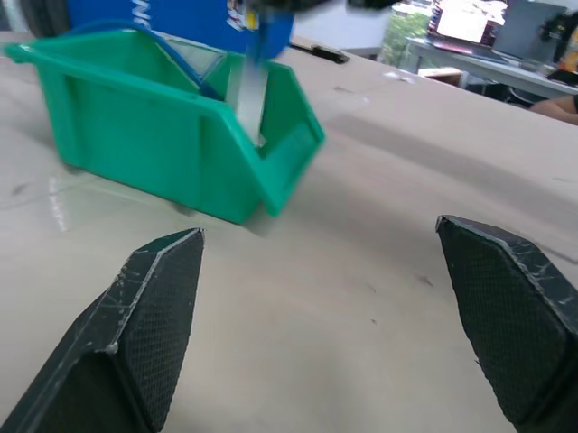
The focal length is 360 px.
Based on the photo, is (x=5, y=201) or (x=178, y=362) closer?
(x=178, y=362)

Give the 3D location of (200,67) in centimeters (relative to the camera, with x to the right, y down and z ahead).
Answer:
(-7.0, -12.1, 28.3)

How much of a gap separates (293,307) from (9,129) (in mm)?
257

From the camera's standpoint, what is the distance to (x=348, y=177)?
29.9 cm

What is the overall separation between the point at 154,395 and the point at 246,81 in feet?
0.647

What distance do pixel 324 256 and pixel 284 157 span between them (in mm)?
72

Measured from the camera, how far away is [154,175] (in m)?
0.226

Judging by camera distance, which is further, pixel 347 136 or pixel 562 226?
pixel 347 136

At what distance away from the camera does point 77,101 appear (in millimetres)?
215

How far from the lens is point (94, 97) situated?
209 millimetres

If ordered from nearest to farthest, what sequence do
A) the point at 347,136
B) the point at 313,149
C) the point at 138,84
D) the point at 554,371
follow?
the point at 554,371 < the point at 138,84 < the point at 313,149 < the point at 347,136

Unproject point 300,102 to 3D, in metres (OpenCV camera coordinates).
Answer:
(0.009, -0.089, 0.273)

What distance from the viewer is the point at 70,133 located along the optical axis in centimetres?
22.9

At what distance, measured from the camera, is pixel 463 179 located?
333 millimetres

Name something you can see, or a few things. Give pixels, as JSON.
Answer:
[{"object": "bin", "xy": [172, 135]}]

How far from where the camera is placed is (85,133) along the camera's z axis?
228mm

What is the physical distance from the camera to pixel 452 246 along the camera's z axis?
3.64 inches

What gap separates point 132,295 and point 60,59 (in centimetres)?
20.4
